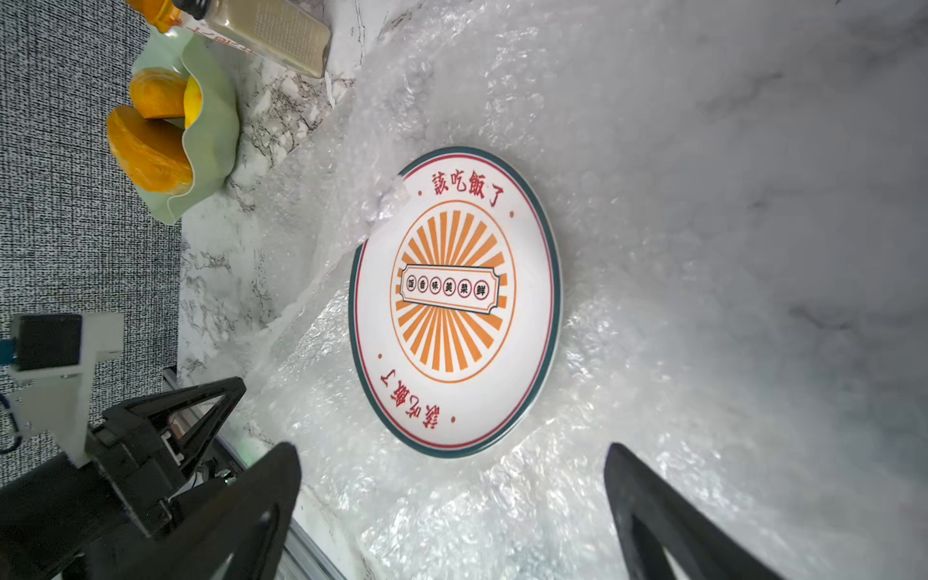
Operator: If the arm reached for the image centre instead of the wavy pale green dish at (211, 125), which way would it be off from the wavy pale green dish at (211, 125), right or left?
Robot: Right
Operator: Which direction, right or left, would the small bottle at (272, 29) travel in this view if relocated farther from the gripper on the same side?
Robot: Left
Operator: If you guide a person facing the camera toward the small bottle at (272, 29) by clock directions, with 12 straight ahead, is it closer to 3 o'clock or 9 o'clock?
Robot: 3 o'clock
